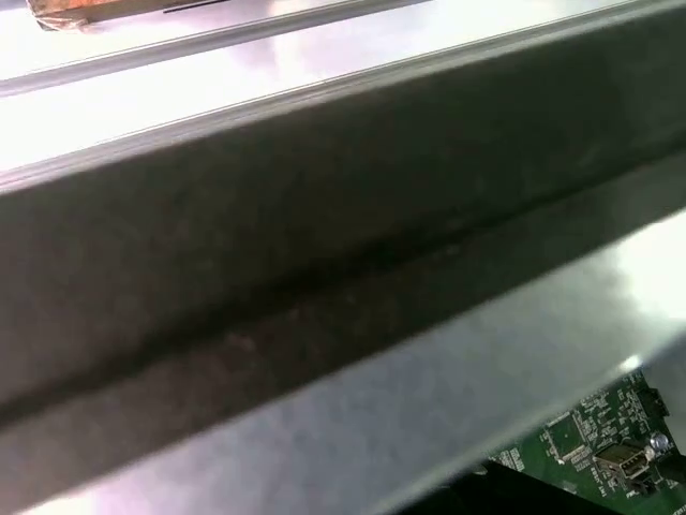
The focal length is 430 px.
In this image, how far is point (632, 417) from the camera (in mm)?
192

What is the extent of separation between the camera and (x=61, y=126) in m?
0.18

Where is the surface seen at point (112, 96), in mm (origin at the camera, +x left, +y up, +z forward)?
(103, 75, 189)

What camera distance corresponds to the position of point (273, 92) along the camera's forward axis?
20.5cm

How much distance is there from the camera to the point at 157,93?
0.19 m

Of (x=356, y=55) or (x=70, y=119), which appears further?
(x=356, y=55)

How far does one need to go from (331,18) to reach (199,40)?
0.07 m

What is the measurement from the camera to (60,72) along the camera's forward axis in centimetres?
18.6

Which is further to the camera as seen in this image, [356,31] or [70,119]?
[356,31]

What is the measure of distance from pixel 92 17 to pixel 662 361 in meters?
0.32

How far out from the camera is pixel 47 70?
0.18 metres

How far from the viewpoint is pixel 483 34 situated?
0.764 ft

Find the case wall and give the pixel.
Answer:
(322, 268)

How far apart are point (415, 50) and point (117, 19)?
14.6 centimetres

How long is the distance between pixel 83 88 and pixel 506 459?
0.801 feet

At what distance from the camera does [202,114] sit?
196mm

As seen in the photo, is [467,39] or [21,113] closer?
[21,113]

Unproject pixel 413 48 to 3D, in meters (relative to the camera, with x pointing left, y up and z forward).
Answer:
(-0.038, 0.114, 0.224)
